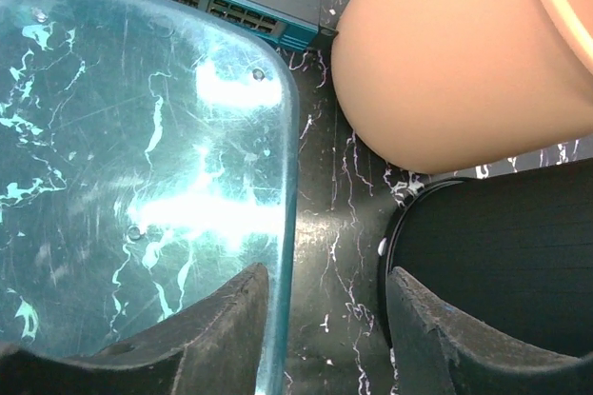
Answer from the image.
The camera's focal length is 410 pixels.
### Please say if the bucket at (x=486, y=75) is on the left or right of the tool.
Right.

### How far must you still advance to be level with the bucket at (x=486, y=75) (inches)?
~6.1 in.

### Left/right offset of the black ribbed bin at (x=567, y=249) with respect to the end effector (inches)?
6.0 in to the right.

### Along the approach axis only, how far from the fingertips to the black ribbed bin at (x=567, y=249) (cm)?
~7.2 cm.

